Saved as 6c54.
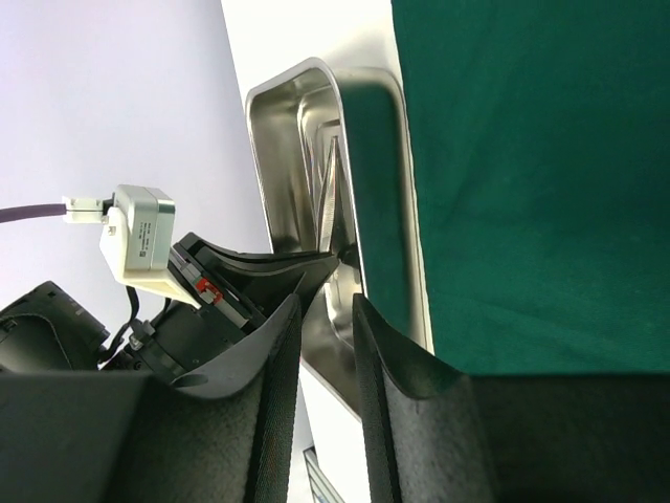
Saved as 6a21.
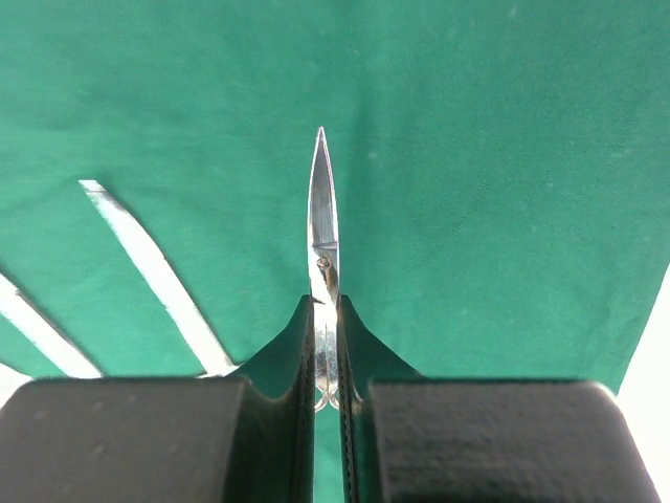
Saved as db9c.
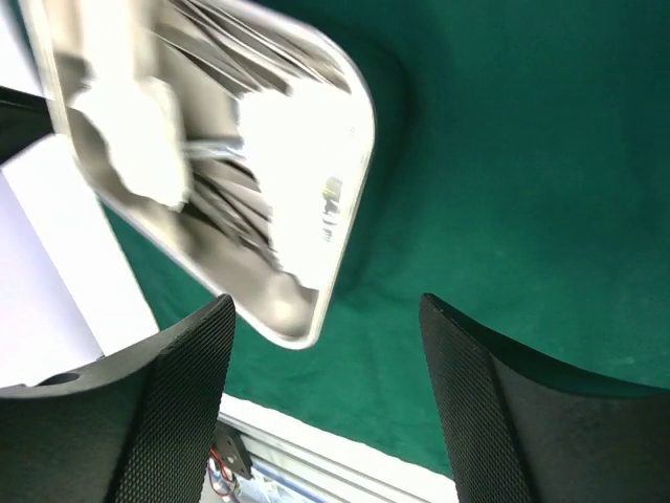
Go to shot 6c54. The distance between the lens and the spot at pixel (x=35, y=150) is 42.6 cm.
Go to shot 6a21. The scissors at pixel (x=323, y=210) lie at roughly 12.6 cm from the camera.
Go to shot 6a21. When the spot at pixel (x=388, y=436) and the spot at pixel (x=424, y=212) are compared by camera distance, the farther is the spot at pixel (x=424, y=212).
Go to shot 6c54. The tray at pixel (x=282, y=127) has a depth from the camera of 34.4 cm.
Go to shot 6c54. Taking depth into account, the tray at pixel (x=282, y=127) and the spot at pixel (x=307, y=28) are 8.0 cm apart.
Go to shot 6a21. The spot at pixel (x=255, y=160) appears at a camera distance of 15.8 cm.
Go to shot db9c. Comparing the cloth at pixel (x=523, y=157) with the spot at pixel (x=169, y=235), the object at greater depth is the spot at pixel (x=169, y=235).
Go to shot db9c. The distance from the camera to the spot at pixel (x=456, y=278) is 18.8 cm.
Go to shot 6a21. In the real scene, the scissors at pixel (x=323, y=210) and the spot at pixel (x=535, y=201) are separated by 9.4 cm, point to point.
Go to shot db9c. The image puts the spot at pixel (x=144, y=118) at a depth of 24.6 cm.
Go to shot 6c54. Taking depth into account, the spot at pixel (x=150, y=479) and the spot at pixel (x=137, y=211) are 20.4 cm apart.
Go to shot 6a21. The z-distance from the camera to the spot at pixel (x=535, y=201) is 16.4 cm.
